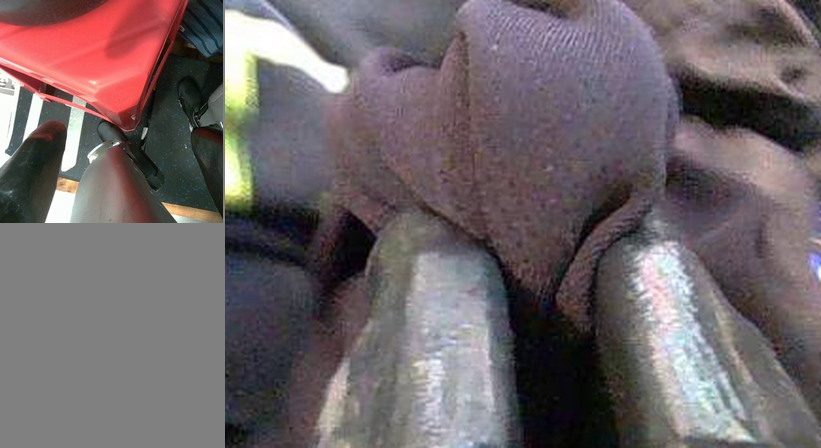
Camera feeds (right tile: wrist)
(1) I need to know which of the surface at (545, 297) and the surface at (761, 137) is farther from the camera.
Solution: the surface at (761, 137)
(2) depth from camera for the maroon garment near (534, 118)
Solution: approximately 7.4 centimeters
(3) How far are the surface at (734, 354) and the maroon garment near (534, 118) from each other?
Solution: approximately 2.7 centimeters
